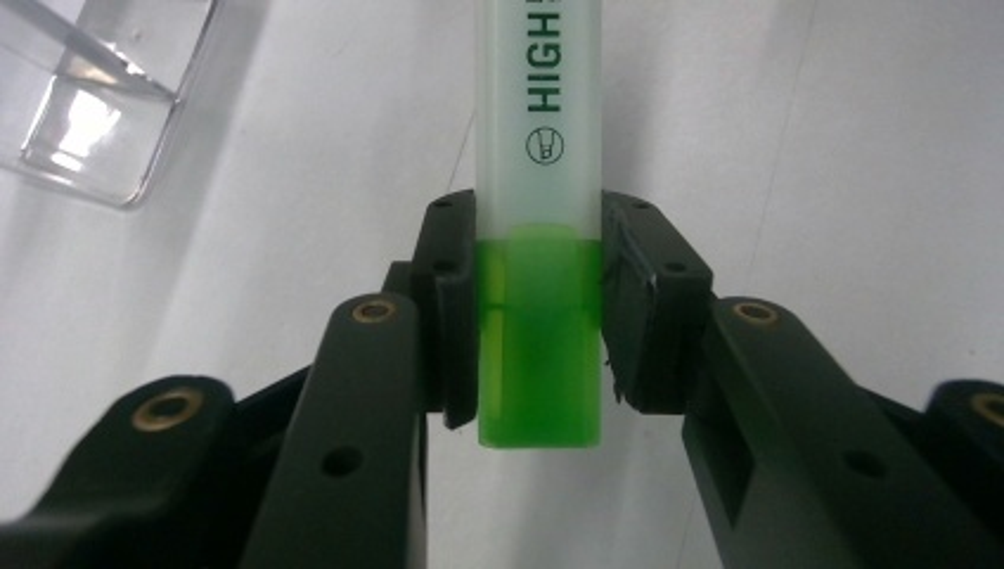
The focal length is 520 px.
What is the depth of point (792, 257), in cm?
14.3
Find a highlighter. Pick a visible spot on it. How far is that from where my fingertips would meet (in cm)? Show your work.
Where the fingertips would meet: at (524, 262), depth ≈ 10.8 cm
Highlighter: at (541, 238), depth ≈ 8.9 cm
Forward = object depth − fingertip depth = 8.9 − 10.8 = -1.9 cm
Right of the fingertips ≈ 0.2 cm
Down from the fingertips ≈ -0.3 cm
Distance = √(forward² + right² + down²) = √((-1.9)² + 0.2² + (-0.3)²) = 1.9 cm
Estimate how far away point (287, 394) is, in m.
0.074
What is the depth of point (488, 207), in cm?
9.2
